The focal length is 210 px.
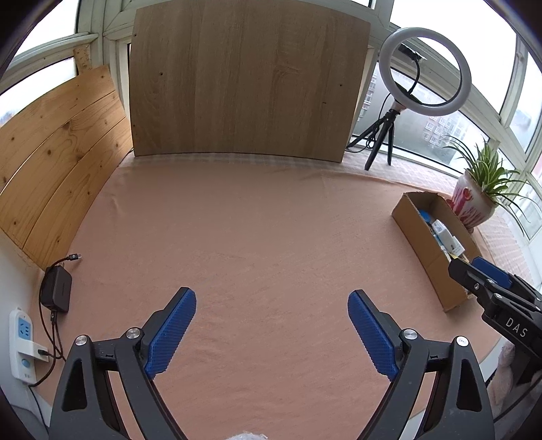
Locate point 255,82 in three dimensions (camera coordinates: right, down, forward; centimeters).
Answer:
(-3.6, -32.5, 37.2)

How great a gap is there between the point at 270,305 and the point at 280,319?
0.023 m

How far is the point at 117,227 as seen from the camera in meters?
0.295

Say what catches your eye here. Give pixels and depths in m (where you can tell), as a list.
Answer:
- charger (55, 287)
- planks (57, 162)
- board (247, 78): 0.364 m
- socket strip (21, 342)

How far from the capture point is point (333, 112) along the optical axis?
1.419 feet

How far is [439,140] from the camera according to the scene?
2.004ft

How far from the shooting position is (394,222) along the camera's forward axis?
1.317 ft

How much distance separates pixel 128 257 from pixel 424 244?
1.705ft

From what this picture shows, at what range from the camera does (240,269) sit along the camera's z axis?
0.948 ft

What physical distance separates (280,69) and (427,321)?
1.887 ft

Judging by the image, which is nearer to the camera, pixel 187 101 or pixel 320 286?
pixel 320 286

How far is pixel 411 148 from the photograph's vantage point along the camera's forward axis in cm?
65.5

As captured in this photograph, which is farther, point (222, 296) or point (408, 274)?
point (408, 274)

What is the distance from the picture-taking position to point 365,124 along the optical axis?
581 millimetres

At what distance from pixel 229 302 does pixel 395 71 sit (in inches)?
26.80

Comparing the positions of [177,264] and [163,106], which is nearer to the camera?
[177,264]

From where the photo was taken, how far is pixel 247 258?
30.1cm

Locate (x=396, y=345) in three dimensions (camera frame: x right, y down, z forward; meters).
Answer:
(0.048, 0.044, 0.062)
